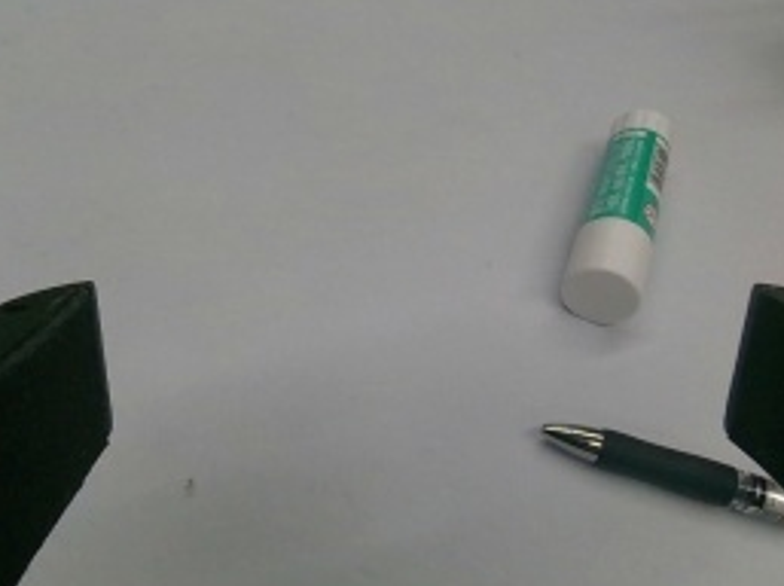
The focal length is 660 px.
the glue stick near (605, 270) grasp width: 2.2cm.
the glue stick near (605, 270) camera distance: 20.9cm.
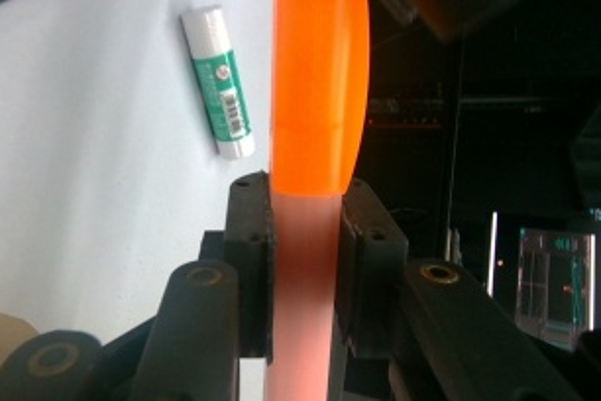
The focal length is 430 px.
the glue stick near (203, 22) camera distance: 24.2cm.
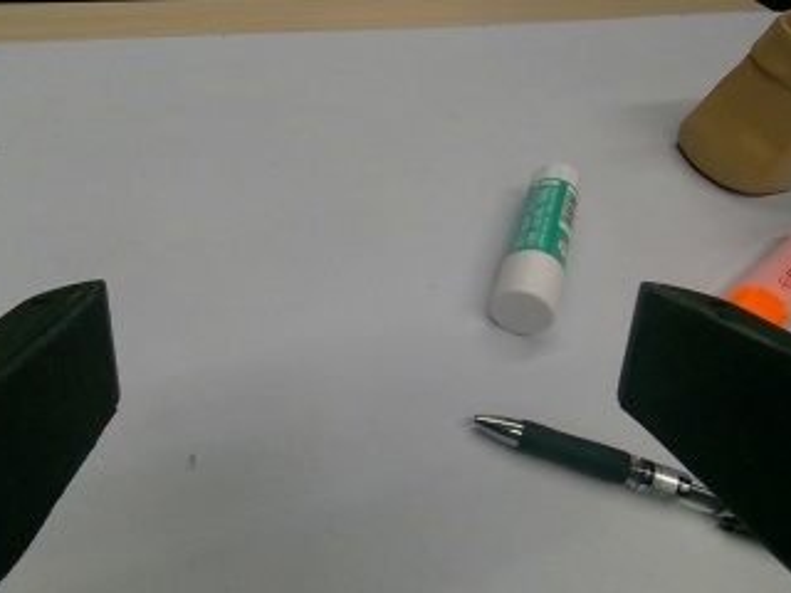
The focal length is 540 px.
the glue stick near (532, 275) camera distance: 21.8cm.
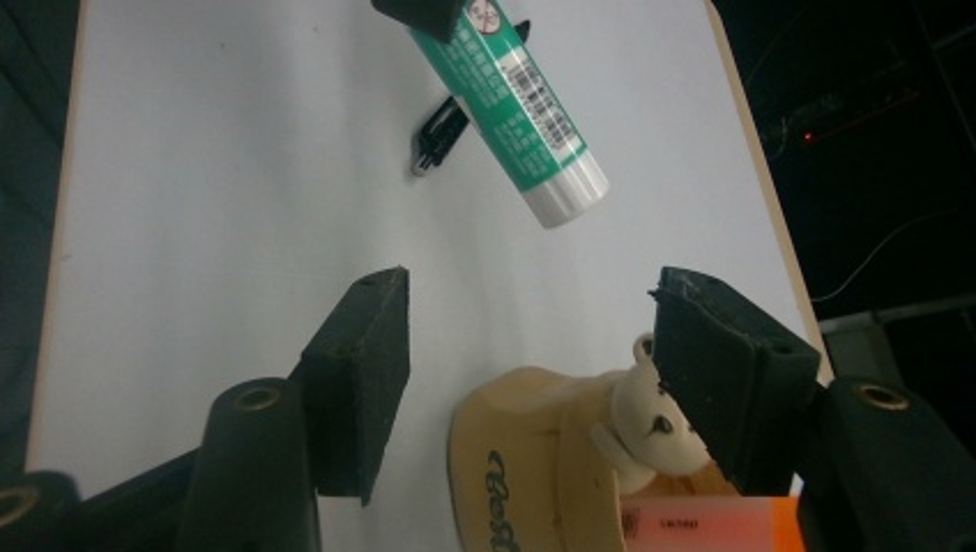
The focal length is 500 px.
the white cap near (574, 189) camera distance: 14.3cm.
